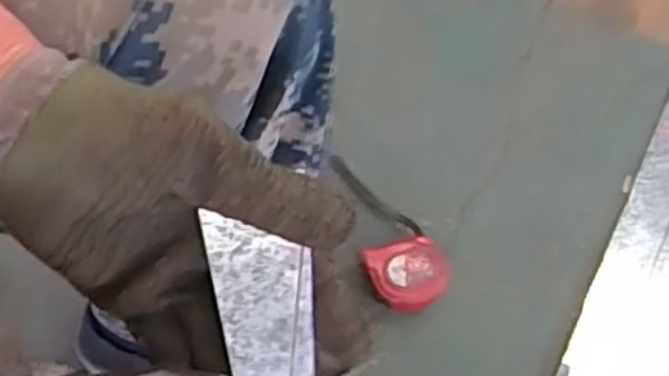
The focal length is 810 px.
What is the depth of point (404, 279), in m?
0.738
